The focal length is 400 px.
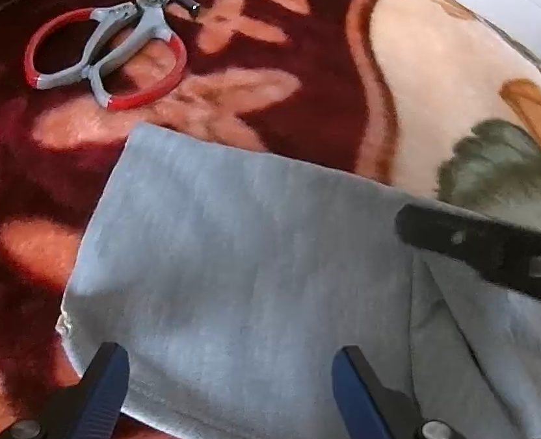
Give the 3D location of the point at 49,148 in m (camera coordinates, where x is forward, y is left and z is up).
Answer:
(0.174, 0.108, 0.037)

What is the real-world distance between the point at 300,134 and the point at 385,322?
0.406ft

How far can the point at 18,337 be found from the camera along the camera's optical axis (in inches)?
4.83

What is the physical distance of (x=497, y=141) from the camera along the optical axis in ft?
1.089

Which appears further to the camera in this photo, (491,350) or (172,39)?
(172,39)

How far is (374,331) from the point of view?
0.559 feet

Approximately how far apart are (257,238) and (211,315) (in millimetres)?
44

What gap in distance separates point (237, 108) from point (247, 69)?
0.048 metres

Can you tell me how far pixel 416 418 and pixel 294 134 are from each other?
0.185 m

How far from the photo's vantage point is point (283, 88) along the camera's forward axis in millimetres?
268

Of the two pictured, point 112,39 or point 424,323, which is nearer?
point 424,323

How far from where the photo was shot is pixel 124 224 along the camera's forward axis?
6.37 inches

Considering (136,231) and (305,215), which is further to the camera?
(305,215)

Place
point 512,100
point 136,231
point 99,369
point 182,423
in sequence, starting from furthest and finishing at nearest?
1. point 512,100
2. point 136,231
3. point 182,423
4. point 99,369

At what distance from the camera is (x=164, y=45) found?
256 mm

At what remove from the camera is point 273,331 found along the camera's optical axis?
158 millimetres

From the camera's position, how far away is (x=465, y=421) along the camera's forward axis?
0.152 metres

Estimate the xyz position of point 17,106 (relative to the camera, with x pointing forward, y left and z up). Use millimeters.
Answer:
(179, 135, 64)

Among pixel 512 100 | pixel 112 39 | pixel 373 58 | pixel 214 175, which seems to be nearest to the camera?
pixel 214 175

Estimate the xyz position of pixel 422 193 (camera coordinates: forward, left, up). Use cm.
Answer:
(23.9, -9.6, 1.7)

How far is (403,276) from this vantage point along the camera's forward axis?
7.49 inches

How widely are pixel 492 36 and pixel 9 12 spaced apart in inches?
22.11

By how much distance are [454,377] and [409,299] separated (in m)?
0.045
